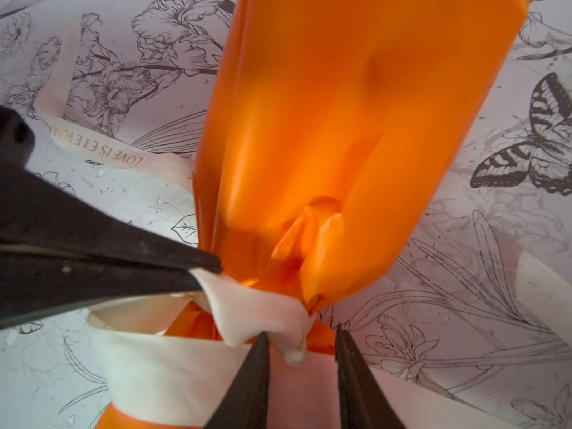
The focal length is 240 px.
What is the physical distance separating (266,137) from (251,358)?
71 millimetres

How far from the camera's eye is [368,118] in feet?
0.28

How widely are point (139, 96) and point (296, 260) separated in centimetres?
23.5

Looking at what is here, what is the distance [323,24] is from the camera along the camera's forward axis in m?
0.08

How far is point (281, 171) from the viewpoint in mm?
93

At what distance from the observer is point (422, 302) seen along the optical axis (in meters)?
0.14

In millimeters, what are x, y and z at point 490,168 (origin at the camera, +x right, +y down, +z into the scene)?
(133, -28, 147)

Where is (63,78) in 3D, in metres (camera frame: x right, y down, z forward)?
(-0.236, -0.136, 0.271)

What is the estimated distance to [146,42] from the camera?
25.2 cm

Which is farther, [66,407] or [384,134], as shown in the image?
[66,407]

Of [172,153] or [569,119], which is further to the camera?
[172,153]

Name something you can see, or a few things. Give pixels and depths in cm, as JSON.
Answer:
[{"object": "orange paper-wrapped bouquet", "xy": [336, 130], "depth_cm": 8.9}, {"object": "cream fabric ribbon", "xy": [258, 315], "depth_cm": 9.1}]

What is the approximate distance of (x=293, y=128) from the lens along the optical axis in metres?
0.09

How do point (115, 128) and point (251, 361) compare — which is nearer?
point (251, 361)

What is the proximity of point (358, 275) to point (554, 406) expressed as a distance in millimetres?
133

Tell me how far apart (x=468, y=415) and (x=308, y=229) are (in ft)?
0.45

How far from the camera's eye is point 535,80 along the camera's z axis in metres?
0.15

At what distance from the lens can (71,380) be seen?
19.5 centimetres
